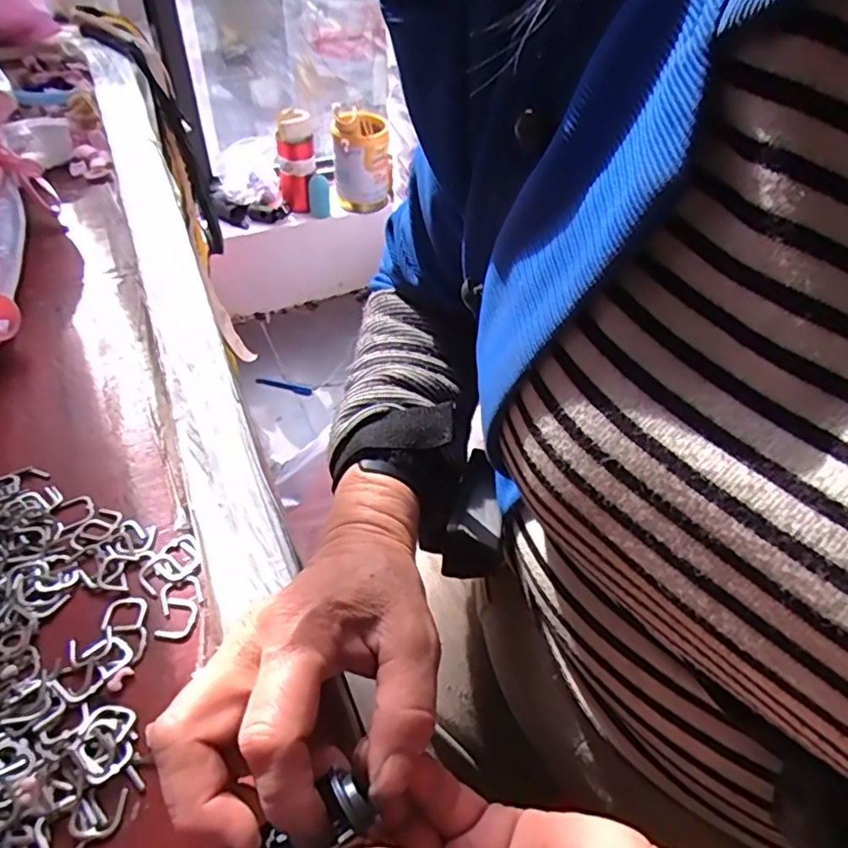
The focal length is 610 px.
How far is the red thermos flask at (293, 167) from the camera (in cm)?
137.2
